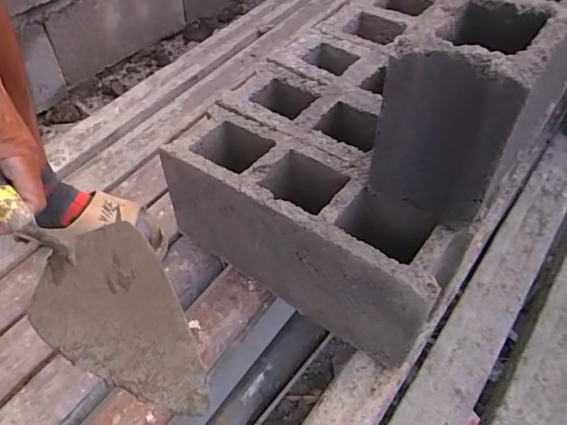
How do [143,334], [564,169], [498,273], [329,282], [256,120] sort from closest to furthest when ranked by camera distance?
[143,334]
[329,282]
[256,120]
[498,273]
[564,169]

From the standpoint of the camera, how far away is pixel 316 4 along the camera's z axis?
1.230 meters

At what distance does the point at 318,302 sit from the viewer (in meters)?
0.594

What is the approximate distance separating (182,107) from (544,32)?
0.675 metres

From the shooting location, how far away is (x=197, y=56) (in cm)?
105.1

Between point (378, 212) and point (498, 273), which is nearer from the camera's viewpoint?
point (378, 212)

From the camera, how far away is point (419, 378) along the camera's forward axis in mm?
596

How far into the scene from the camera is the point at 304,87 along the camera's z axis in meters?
0.697

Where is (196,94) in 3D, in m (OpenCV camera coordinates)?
(-0.187, -0.252, 0.968)

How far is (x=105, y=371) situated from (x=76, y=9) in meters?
0.906

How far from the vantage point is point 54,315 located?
0.341 meters

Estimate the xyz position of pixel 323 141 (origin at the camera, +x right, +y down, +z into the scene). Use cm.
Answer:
(5.2, -9.3, 60.3)

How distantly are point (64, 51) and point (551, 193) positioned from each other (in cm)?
102.8

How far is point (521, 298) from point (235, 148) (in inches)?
19.11

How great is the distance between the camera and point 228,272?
2.258ft

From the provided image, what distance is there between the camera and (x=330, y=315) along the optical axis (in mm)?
592

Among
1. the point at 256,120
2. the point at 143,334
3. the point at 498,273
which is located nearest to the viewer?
the point at 143,334

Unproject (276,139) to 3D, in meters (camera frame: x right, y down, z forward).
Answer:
(-0.010, -0.099, 0.613)

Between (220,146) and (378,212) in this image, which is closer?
(378,212)

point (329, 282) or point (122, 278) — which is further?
point (329, 282)

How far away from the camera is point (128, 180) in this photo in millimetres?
800

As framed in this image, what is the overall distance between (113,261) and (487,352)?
52.1cm

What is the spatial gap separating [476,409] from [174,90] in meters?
0.805
